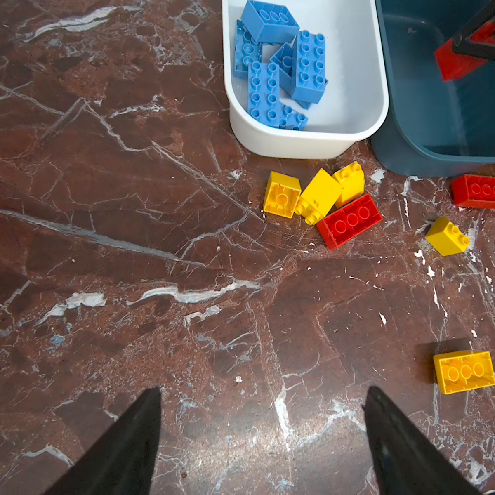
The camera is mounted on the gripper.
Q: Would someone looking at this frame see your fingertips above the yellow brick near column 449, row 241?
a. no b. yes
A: a
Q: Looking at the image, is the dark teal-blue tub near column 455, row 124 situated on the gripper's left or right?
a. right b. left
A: a
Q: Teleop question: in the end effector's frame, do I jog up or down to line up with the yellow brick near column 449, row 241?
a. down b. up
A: a
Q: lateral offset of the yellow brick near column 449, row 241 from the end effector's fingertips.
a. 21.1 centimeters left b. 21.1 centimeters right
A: b
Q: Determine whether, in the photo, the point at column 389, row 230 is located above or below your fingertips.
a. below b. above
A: b
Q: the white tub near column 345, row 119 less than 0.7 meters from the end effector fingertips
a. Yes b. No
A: a
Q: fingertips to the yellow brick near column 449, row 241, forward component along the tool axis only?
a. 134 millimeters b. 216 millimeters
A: b
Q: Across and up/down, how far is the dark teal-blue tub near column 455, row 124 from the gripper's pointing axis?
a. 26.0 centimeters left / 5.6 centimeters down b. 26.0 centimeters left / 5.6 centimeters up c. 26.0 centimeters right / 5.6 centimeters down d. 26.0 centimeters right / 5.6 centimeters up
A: d
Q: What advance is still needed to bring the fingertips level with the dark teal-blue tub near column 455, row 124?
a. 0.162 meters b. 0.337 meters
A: b
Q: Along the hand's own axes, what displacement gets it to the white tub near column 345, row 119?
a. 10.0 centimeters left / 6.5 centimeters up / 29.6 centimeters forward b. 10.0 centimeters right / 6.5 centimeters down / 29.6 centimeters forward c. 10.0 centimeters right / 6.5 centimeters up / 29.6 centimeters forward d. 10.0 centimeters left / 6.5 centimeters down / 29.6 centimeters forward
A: c
